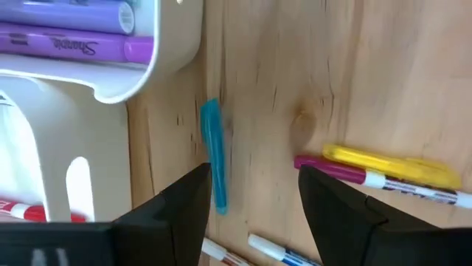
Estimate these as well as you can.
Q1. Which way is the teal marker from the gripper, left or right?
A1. Left

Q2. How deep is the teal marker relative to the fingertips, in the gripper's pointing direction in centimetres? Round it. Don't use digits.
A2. Six centimetres

